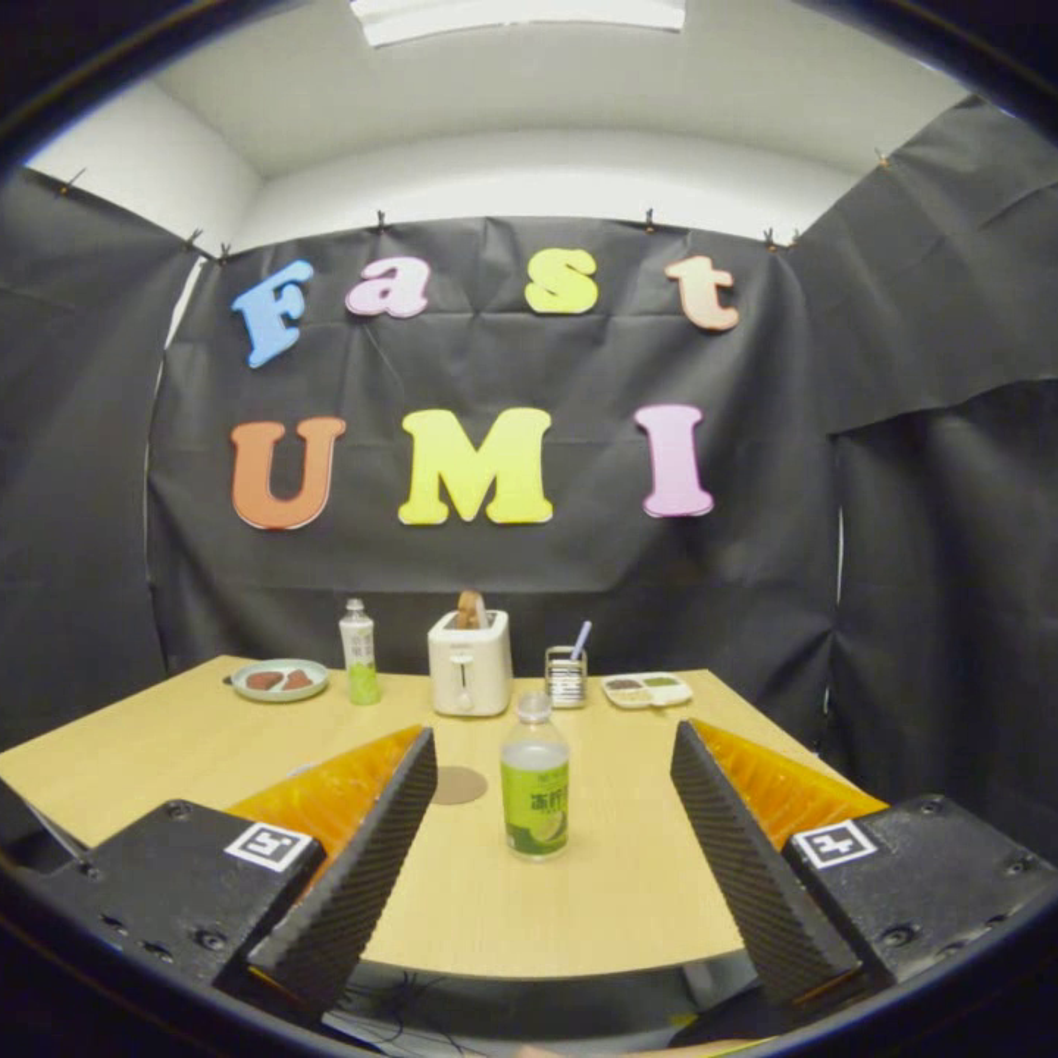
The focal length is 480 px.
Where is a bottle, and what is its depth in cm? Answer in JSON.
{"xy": [535, 754], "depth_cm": 34.4}
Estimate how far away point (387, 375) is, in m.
1.015
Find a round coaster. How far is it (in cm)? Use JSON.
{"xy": [457, 781], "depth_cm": 50.0}
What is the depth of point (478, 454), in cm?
102.3
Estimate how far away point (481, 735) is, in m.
0.637
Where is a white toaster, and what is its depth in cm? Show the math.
Pixel: (469, 651)
Opposite edges: (429, 665), (510, 660)
Size in pixels = √((510 - 429)² + (665 - 660)²) = 81 px
Physical size ≈ 12.8 cm
Depth = focal length × physical size / size in pixels = 480 × 12.8 / 81 = 75.9 cm
